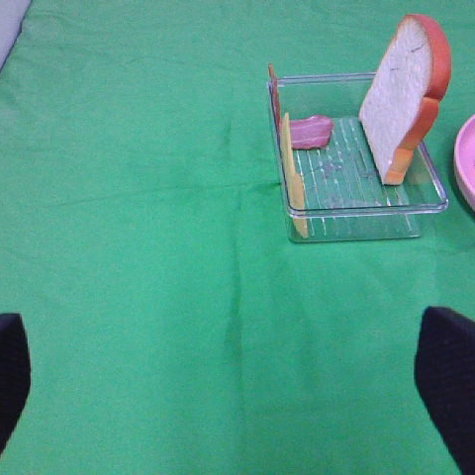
Prompt: What's the remaining forward stroke to the bread seen at (400, 104) (inches)?
Response: 13.7in

Prompt: What's the planar correction from the current tool axis to the bread seen at (400, 104) (inches)?
Response: right by 6.6in and up by 0.3in

